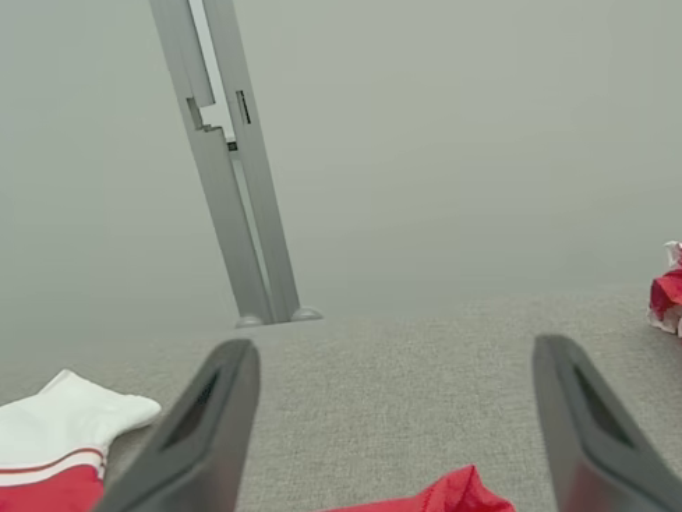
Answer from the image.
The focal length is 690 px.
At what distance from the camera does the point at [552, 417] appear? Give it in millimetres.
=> 93
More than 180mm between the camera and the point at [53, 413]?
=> Yes.
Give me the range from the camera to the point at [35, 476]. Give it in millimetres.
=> 352
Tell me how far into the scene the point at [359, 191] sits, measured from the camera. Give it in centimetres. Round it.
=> 78
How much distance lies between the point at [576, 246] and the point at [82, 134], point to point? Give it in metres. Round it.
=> 0.57
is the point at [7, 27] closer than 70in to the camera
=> Yes.
